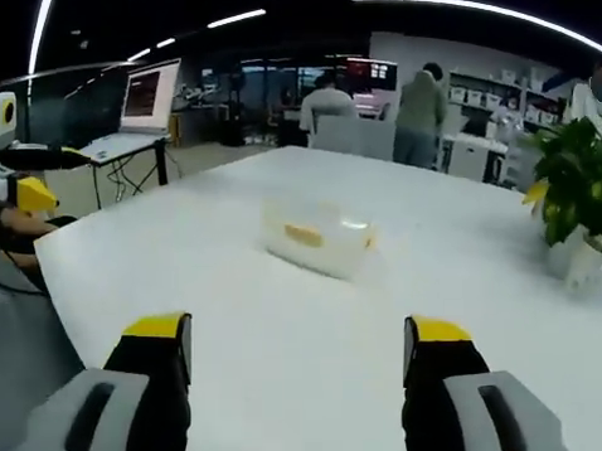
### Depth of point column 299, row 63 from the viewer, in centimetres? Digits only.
482.3

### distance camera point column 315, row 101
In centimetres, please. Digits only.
238.1

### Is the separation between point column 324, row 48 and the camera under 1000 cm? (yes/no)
yes

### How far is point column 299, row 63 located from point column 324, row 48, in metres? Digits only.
0.639

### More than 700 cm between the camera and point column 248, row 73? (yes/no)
no

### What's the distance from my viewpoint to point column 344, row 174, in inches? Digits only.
36.2

